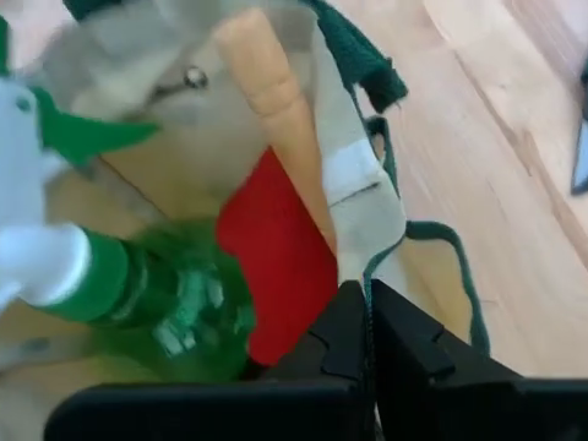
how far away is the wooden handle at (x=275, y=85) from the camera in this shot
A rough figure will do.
113 mm.

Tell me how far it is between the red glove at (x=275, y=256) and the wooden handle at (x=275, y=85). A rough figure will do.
58 mm.

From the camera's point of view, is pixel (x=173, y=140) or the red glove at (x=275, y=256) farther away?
Pixel (x=173, y=140).

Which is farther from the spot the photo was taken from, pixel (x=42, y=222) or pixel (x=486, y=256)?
Pixel (x=486, y=256).

